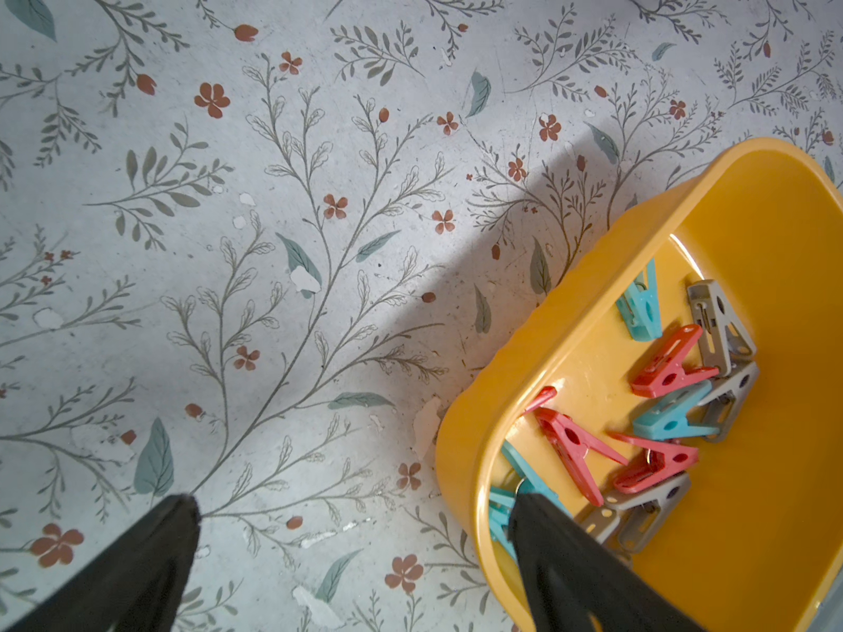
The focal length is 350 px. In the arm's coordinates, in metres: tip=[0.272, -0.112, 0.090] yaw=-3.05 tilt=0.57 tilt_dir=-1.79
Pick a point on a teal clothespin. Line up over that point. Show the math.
Teal clothespin: at (664, 424)
Where the gripper would land: (338, 428)
Gap right in the picture ≈ 0.187 m
Gap up in the picture ≈ -0.003 m
Picture right, in the arm's axes = (cos(yaw), sin(yaw)) = (cos(-3.05), sin(-3.05)) = (-0.996, -0.091)
Picture up, in the arm's axes = (-sin(yaw), cos(yaw)) = (0.091, -0.996)
Move = gap right · picture right + gap up · picture up = 0.187 · (-0.996, -0.091) + (-0.003) · (0.091, -0.996) = (-0.187, -0.014) m
New position = tip + move = (0.272, -0.112) + (-0.187, -0.014) = (0.085, -0.126) m
Distance to move = √((-0.187)² + (-0.014)²) = 0.188 m
Lined up before moving (within 0.02 m)? 0.188 ≥ 0.02, so no
